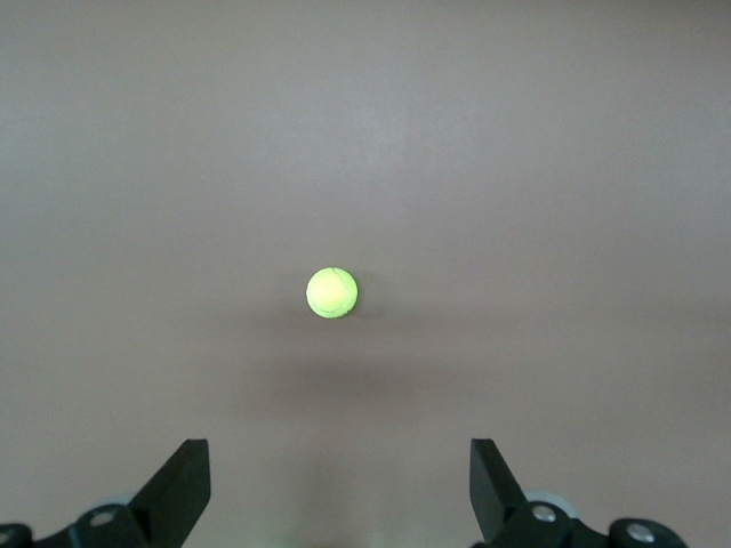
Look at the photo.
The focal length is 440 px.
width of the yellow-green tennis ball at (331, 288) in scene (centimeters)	6
